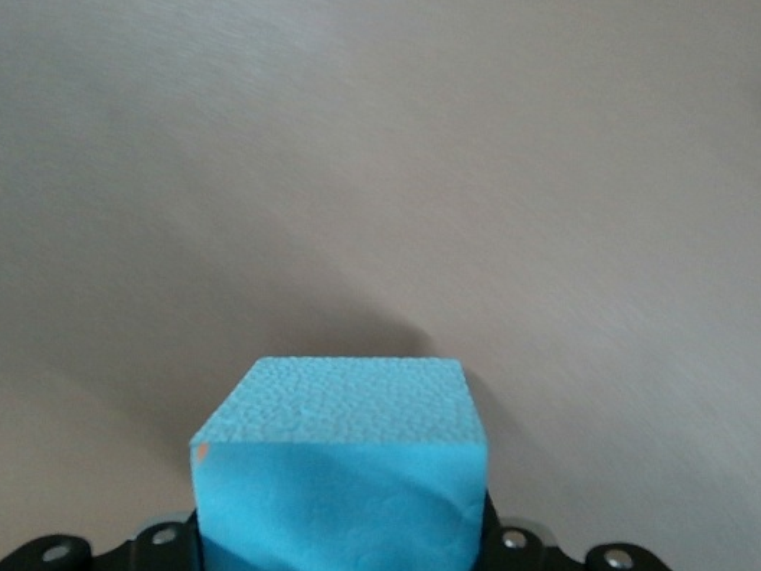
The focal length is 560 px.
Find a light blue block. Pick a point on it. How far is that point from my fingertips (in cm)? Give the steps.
Where the fingertips would meet: at (354, 503), depth ≈ 16.4 cm
Light blue block: at (342, 466), depth ≈ 11.0 cm
Forward = object depth - fingertip depth = 11.0 - 16.4 = -5.4 cm
Right of the fingertips ≈ 0.1 cm
Down from the fingertips ≈ -2.8 cm
Total distance = sqrt(forward^2 + right^2 + down^2) = sqrt((-5.4)^2 + 0.1^2 + (-2.8)^2) = 6.1 cm
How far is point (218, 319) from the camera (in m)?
0.182
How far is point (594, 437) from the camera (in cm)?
18.2
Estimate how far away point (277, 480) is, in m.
0.110
